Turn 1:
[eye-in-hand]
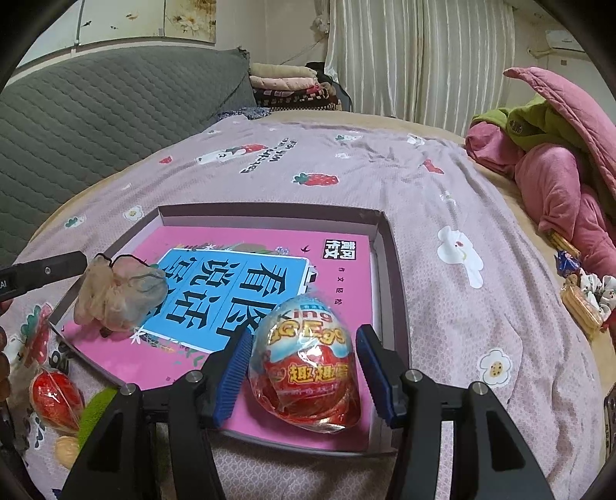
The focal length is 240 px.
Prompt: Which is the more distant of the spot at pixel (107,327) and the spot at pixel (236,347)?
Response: The spot at pixel (107,327), it's more distant.

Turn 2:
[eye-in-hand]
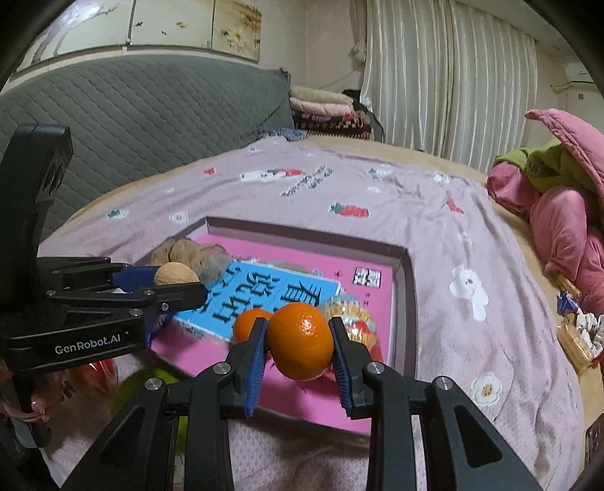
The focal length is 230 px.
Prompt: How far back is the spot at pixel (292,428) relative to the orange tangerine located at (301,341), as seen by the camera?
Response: Looks like 2.6 centimeters.

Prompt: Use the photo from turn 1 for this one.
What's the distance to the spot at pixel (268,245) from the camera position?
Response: It's roughly 24.5 centimeters from the lens.

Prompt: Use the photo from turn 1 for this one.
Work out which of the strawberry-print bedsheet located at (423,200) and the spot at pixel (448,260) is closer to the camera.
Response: That would be the spot at pixel (448,260).

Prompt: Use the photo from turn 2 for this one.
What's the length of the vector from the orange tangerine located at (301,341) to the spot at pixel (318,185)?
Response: About 49.0 centimeters, straight-line.

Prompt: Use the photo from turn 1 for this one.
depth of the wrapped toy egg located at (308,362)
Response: Its depth is about 9.3 centimeters.

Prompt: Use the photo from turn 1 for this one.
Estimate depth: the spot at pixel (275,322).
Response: Estimated at 10.9 centimeters.

